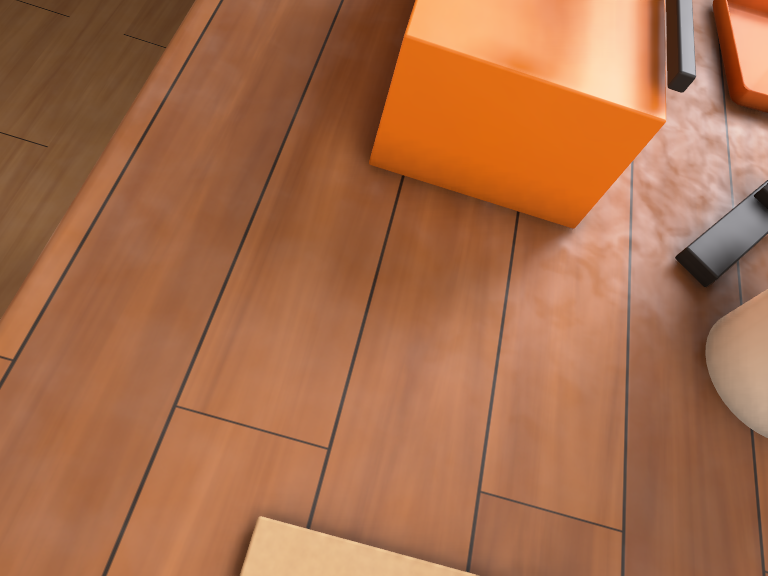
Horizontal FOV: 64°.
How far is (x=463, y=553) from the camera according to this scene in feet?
1.231

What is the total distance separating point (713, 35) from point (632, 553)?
1.887 feet

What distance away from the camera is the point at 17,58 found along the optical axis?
1368 millimetres

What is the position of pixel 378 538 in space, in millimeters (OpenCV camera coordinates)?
(-3, 151, 370)

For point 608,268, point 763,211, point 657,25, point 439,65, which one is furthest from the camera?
point 763,211

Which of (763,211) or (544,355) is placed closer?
(544,355)

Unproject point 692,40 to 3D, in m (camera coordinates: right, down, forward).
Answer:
(0.205, -0.164, 0.408)

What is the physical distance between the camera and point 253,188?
468 mm

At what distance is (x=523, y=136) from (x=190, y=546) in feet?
1.119

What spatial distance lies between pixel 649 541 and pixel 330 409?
226mm

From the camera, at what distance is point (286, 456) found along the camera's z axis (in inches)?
15.00

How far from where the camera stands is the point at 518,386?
0.435 meters

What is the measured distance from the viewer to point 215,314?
41.5cm

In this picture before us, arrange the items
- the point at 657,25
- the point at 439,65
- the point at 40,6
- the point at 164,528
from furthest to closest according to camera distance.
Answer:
1. the point at 40,6
2. the point at 657,25
3. the point at 439,65
4. the point at 164,528

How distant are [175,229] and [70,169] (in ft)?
3.231

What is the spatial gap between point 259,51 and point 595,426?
411mm

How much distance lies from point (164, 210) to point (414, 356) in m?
0.208

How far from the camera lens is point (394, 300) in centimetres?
44.7

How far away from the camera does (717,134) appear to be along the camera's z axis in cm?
60.7

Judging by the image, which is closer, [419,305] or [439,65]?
[439,65]

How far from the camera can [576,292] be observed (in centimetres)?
48.3

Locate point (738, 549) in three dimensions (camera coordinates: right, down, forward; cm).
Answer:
(23.7, 17.5, 41.2)

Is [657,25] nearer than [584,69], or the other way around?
[584,69]
